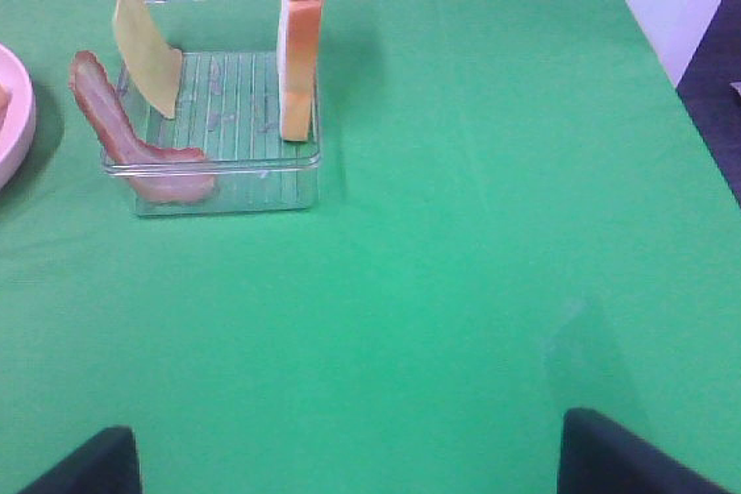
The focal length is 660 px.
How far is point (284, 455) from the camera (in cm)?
34.5
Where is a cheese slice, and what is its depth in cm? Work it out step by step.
Location: (296, 52)
Endpoints: (278, 67), (315, 71)
Apparent span = sqrt((315 - 278)^2 + (71 - 67)^2) = 37 px
Real span ≈ 2.4 cm
Distance = focal length * real span / apparent span = 660 * 2.4 / 37 = 42.8 cm
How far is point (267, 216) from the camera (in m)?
0.438
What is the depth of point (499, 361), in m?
0.377
